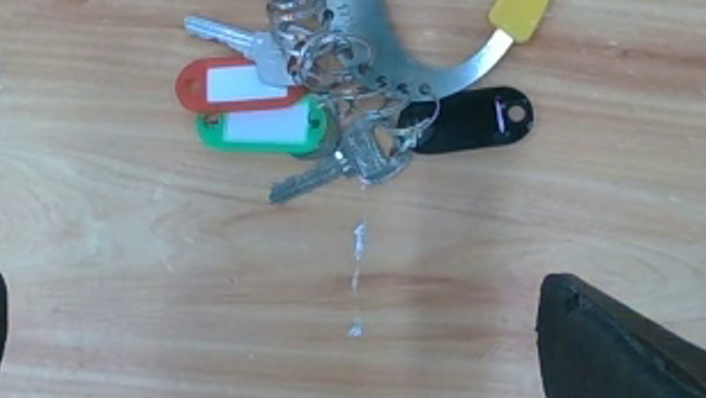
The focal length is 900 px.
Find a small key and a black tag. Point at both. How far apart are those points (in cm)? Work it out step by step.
Small key: pixel (258, 47), depth ≈ 33.5 cm
Black tag: pixel (479, 116), depth ≈ 32.3 cm
Offset in the image plane ≈ 8.4 cm
Depth offset = 33.5 - 32.3 = 1.2 cm
Total distance = √(offset in the image plane² + depth offset²) = √(8.4² + 1.2²) = 8.5 cm
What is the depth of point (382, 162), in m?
0.33
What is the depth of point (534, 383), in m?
0.32
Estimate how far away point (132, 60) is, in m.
0.34
